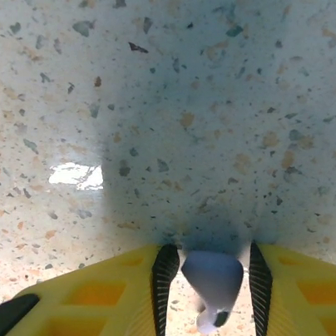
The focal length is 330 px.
- the lilac earbud at (213, 274) L-R distance from jaws (cm): right by 0.1
- depth at the lilac earbud at (213, 274) (cm): 8.5
